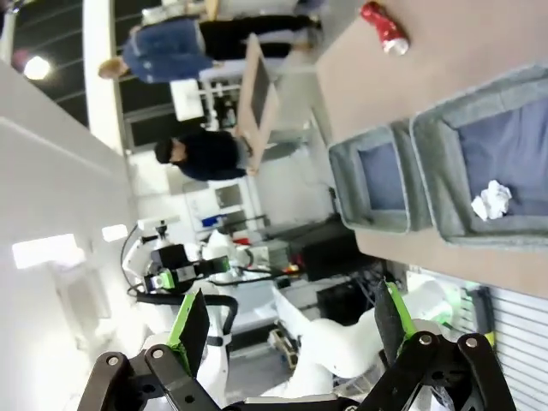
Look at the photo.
Question: How far away does point column 49, row 326 sit from the point where this was shot? Use a full sentence.
Answer: The range from the camera to point column 49, row 326 is 5.7 ft.

Question: How far away does point column 96, row 296 sit from the point where this was shot? Use a full sentence.
Answer: The range from the camera to point column 96, row 296 is 9.2 ft.

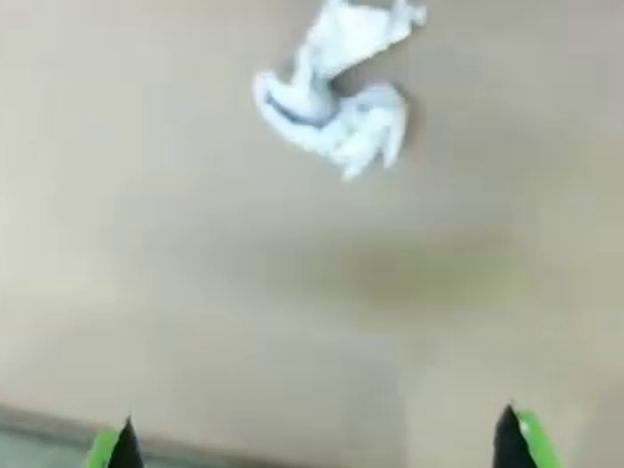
Question: How far away does point column 145, row 113 sit from the point where this was shot? Use a full sentence.
Answer: The range from the camera to point column 145, row 113 is 0.9 ft.

Question: How far away does point column 324, row 168 sit from the point where this was shot? Use a full sentence.
Answer: The range from the camera to point column 324, row 168 is 0.9 ft.

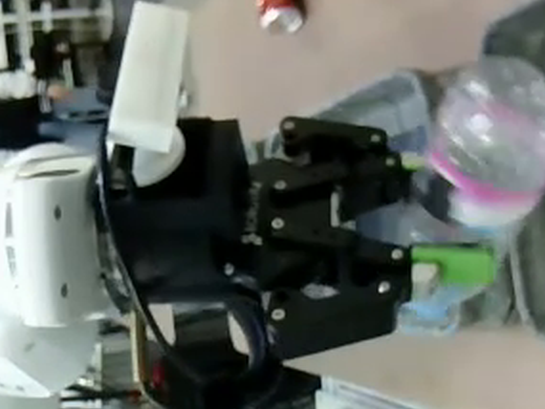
Question: How far away does point column 174, row 102 sit from the point where this was shot? Use a full sentence.
Answer: The range from the camera to point column 174, row 102 is 0.9 ft.

Question: How far away does point column 494, row 388 sit from the point where this was shot? Use a full sentence.
Answer: The range from the camera to point column 494, row 388 is 2.0 ft.

